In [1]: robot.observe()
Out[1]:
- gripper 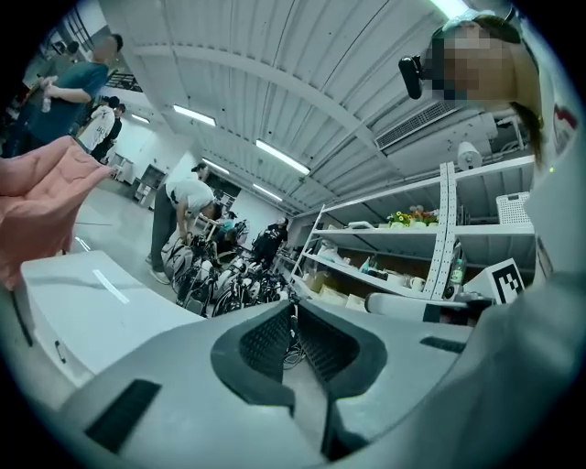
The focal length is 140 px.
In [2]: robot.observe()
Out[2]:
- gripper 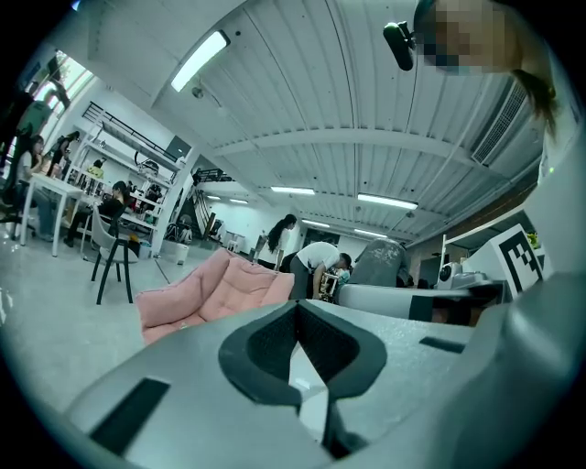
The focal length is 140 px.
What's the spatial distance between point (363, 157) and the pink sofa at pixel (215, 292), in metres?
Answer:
about 2.76 metres
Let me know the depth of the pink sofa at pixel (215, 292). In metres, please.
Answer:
about 0.83 metres
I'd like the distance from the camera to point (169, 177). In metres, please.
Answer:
about 2.44 metres
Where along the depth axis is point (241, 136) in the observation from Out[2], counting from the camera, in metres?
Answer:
about 2.50 metres
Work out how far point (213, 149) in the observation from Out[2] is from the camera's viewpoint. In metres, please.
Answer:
about 3.10 metres
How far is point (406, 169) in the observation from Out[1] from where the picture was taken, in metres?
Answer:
about 1.41 metres
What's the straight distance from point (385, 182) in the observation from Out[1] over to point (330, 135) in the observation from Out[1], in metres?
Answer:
about 1.23 metres
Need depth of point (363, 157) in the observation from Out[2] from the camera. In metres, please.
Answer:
about 2.07 metres
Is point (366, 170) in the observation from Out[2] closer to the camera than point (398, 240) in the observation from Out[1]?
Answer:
no
